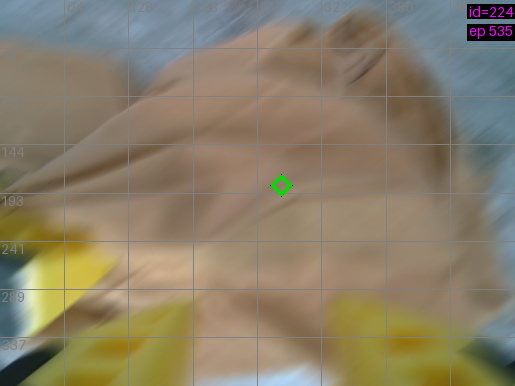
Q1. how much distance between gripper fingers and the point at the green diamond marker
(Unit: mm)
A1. 46mm

